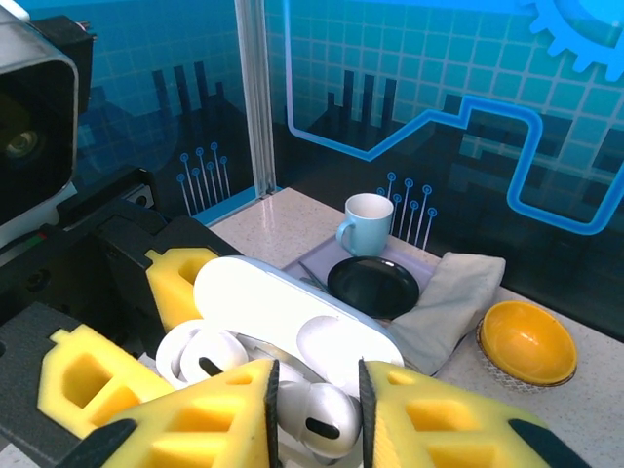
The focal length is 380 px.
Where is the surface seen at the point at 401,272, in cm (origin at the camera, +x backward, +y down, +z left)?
(-64.4, 5.8, -14.8)

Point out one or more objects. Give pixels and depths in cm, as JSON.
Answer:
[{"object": "open white charging case", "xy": [278, 303], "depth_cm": 9.8}, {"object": "white earbud", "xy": [317, 418], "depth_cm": 8.6}]

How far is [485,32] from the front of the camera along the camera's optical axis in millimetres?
511

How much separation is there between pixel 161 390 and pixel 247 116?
2.724 feet

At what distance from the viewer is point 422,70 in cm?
59.1

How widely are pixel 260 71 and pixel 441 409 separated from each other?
32.92 inches

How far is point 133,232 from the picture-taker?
4.62 inches

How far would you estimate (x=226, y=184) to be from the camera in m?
0.895

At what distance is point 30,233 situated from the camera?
0.378ft

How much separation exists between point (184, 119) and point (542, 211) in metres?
0.648

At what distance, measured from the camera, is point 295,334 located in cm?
9.8

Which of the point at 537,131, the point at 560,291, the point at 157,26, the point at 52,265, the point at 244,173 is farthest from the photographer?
the point at 244,173

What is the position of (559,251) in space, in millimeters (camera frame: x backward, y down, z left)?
(-572, 20, -372)

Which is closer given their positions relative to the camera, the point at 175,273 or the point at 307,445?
the point at 307,445

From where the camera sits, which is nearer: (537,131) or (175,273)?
(175,273)

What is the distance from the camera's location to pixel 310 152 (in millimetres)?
835

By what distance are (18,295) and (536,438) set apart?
120 mm

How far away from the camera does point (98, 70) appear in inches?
23.53
